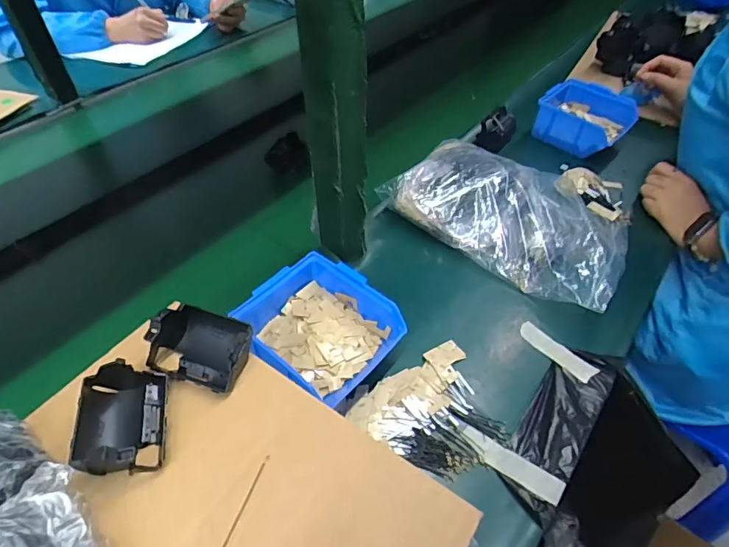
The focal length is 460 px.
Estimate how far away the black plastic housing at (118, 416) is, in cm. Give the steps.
Opposite edges: (118, 358), (118, 471)
Real span ~ 7.9 cm
Apparent span = 471 - 358 = 113 px
Depth = focal length * real span / apparent span = 460 * 7.9 / 113 = 32.2 cm
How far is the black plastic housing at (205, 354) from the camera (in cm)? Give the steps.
Opposite edges: (147, 330), (247, 362)
Real span ~ 8.1 cm
Apparent span = sqrt((247 - 147)**2 + (362 - 330)**2) = 105 px
Depth = focal length * real span / apparent span = 460 * 8.1 / 105 = 35.5 cm
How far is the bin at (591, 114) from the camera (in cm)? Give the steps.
Opposite edges: (540, 98), (626, 133)
Real span ~ 15.5 cm
Apparent span = sqrt((626 - 540)**2 + (133 - 98)**2) = 93 px
Depth = focal length * real span / apparent span = 460 * 15.5 / 93 = 76.7 cm
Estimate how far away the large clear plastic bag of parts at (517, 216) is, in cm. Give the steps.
Opposite edges: (390, 179), (607, 306)
Real span ~ 33.1 cm
Apparent span = sqrt((607 - 390)**2 + (306 - 179)**2) = 251 px
Depth = focal length * real span / apparent span = 460 * 33.1 / 251 = 60.7 cm
